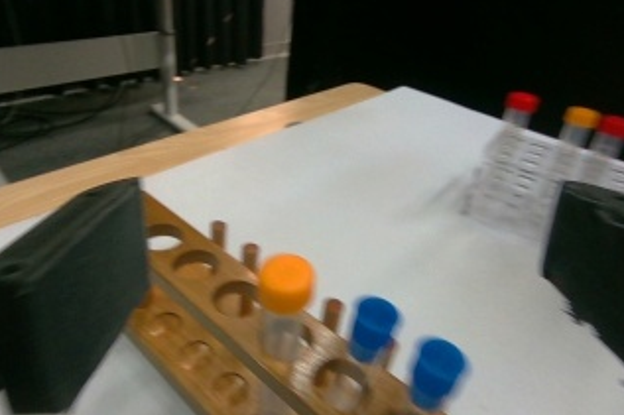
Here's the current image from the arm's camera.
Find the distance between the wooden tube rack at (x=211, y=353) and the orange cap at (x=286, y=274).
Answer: 5 in
